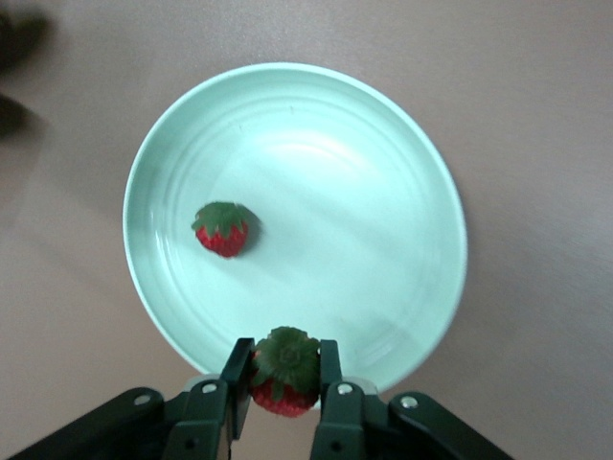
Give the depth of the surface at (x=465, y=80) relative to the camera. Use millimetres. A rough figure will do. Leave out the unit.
190
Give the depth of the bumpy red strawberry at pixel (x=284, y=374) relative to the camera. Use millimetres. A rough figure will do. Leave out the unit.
136
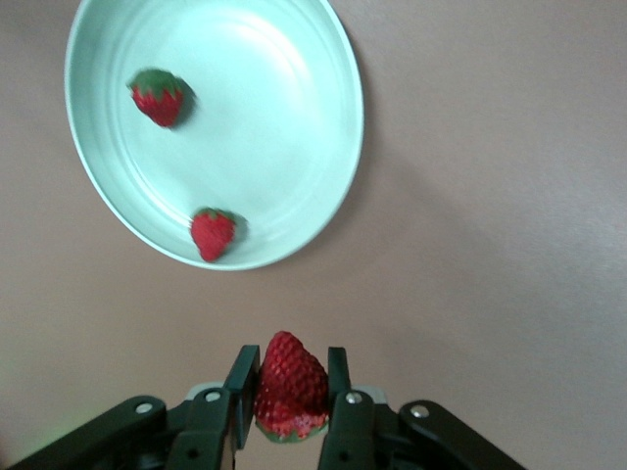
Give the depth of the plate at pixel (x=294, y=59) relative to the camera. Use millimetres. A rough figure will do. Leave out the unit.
228
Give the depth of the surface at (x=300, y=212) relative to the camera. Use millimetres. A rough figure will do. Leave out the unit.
252
